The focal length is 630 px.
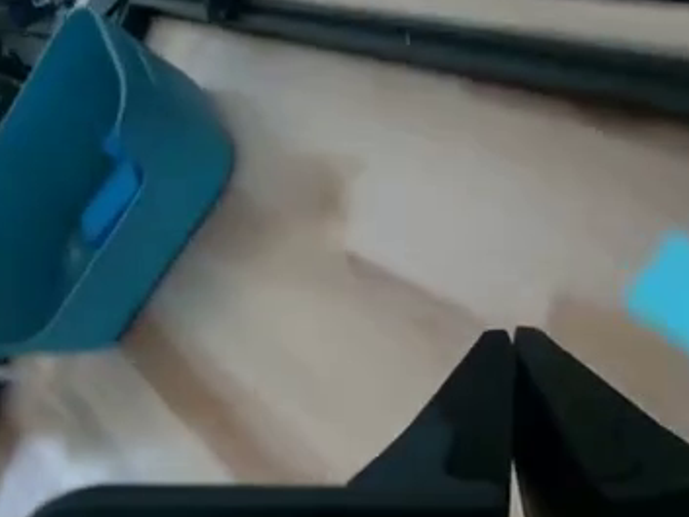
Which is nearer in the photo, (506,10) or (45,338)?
(506,10)

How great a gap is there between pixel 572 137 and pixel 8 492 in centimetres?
47.7

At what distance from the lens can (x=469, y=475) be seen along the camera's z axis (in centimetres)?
5.8

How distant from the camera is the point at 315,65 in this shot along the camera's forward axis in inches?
14.73

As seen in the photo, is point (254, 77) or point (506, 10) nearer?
point (506, 10)

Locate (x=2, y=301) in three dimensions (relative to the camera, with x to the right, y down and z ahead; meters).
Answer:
(-0.225, 0.029, 0.465)

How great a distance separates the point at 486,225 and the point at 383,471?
0.213m

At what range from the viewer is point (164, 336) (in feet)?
1.355

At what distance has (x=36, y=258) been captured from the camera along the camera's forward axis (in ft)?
1.642

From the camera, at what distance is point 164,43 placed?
1.698 feet

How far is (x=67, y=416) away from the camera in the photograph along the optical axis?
0.473 metres

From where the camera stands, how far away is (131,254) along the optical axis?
398 mm

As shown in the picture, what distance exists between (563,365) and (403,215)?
216 millimetres

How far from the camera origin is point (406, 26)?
0.308m

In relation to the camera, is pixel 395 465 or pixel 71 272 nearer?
pixel 395 465

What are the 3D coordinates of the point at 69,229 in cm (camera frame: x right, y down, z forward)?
(-20.1, -2.2, 51.1)

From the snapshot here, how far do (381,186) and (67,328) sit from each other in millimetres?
223
